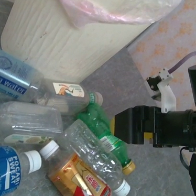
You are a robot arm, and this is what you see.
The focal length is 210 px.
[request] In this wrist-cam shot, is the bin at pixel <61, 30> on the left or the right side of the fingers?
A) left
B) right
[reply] A
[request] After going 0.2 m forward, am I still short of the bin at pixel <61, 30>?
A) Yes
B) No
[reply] A
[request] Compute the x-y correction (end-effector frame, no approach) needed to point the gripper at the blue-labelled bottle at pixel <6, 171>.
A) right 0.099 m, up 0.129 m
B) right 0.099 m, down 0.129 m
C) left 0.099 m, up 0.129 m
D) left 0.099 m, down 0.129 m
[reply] D
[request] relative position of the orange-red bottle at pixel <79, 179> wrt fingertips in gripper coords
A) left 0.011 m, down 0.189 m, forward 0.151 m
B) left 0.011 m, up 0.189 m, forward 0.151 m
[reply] A
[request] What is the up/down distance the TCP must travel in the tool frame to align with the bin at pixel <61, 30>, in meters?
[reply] Up 0.011 m.
